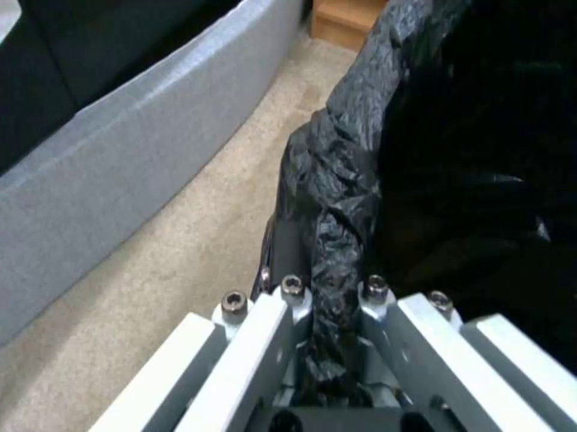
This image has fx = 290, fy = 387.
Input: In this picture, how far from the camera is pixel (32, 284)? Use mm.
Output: 421 millimeters
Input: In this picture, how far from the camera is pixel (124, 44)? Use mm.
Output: 431 millimeters
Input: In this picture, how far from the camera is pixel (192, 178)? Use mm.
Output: 604 millimeters
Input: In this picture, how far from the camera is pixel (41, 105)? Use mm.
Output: 365 millimeters
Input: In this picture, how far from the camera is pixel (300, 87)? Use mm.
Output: 784 millimeters
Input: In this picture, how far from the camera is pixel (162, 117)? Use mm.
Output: 490 millimeters
